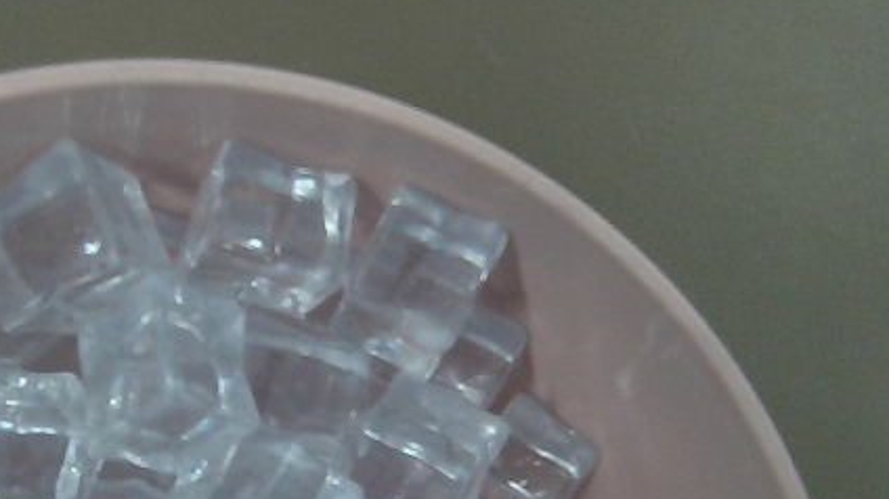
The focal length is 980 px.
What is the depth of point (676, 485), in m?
0.168
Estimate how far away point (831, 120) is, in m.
0.264
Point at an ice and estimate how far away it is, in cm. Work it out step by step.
Position in the image: (271, 225)
Edge pixels: (196, 207), (346, 254)
Span in pixels = √((346 − 196)² + (254 − 207)²) = 157 px
True span ≈ 2.6 cm
Depth = focal length × true span ÷ span in pixels = 980 × 2.6 ÷ 157 = 16.2 cm
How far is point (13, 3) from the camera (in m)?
0.227
